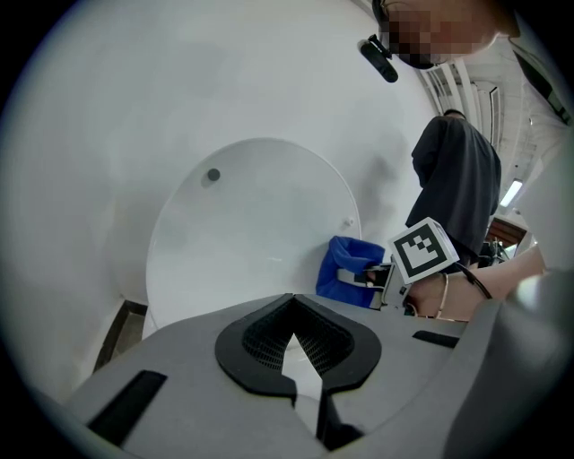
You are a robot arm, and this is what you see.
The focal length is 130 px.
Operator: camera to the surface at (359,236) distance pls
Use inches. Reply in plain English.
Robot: The surface at (359,236) has a depth from the camera of 10.9 inches.
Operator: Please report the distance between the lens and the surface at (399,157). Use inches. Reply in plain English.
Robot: The range from the camera to the surface at (399,157) is 28.5 inches.
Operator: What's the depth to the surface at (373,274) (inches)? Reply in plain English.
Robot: The distance between the lens and the surface at (373,274) is 7.4 inches.
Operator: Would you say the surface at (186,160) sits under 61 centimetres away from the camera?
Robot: yep
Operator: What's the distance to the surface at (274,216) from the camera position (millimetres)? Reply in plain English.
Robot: From the viewpoint of this photo, the surface at (274,216) is 212 millimetres away.
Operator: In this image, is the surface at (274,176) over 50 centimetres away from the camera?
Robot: nope
